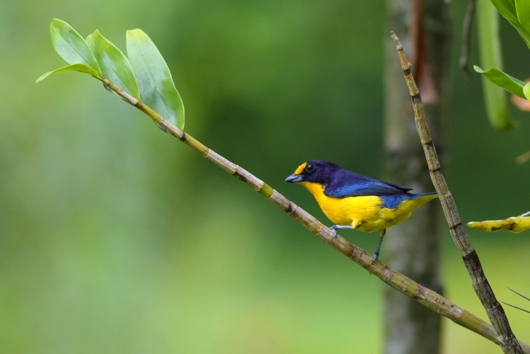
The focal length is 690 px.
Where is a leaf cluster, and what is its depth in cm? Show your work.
Location: (120, 66)
Opposite edges: (50, 30), (182, 103)
Span in pixels = sqrt((182 - 50)**2 + (103 - 30)**2) = 151 px
Actual span ~ 9.3 cm
Depth = focal length * actual span / span in pixels = 690 * 9.3 / 151 = 42.5 cm
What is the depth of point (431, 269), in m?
0.657
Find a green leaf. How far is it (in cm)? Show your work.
Location: (154, 78)
Opposite edges: (131, 30), (179, 128)
Span in pixels = sqrt((179 - 131)**2 + (128 - 30)**2) = 109 px
Actual span ~ 6.8 cm
Depth = focal length * actual span / span in pixels = 690 * 6.8 / 109 = 43.0 cm
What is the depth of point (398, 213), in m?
0.553
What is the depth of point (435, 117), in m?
0.659
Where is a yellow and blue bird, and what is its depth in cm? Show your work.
Location: (357, 198)
Opposite edges: (288, 177), (410, 215)
Span in pixels = sqrt((410 - 288)**2 + (215 - 177)**2) = 128 px
Actual span ~ 10.6 cm
Depth = focal length * actual span / span in pixels = 690 * 10.6 / 128 = 57.1 cm
